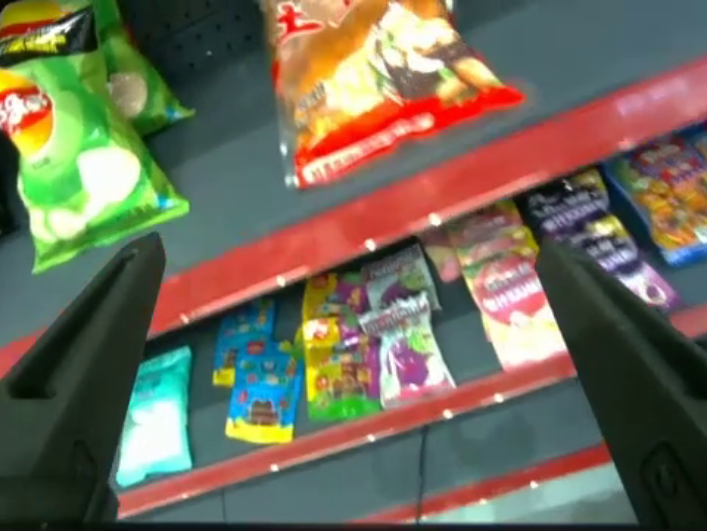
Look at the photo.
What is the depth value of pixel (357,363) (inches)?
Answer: 28.5
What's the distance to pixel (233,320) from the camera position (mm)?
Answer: 830
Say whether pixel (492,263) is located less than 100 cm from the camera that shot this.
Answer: Yes.
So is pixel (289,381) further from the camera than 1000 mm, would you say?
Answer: No.
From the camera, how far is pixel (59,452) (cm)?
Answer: 6.9
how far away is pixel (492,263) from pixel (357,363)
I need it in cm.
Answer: 24.6
